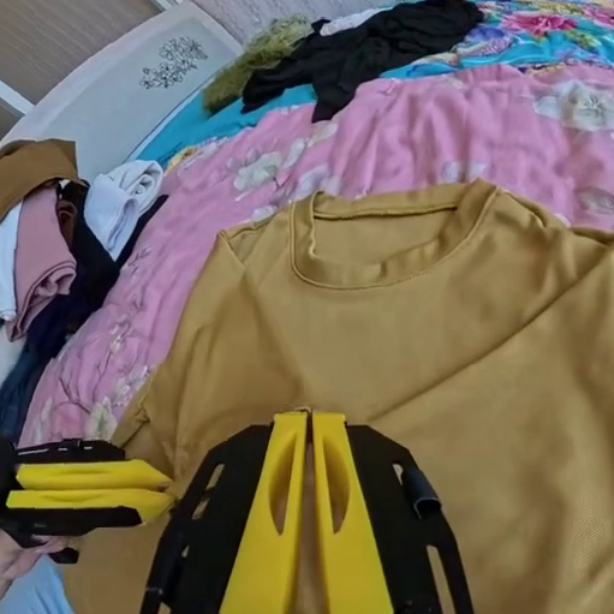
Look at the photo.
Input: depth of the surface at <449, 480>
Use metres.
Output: I'd estimate 0.154 m.
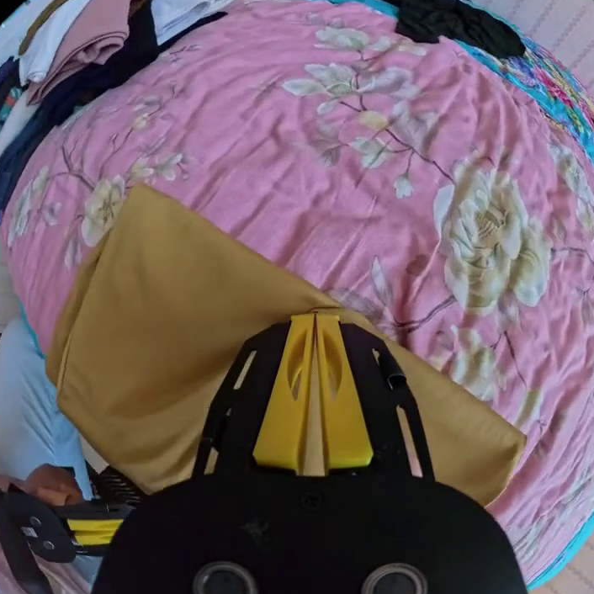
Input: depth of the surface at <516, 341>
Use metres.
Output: I'd estimate 0.168 m.
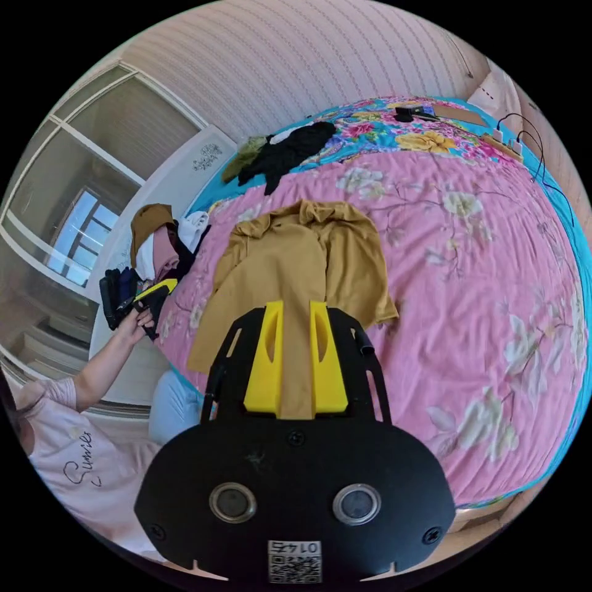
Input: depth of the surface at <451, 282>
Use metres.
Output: I'd estimate 0.224 m.
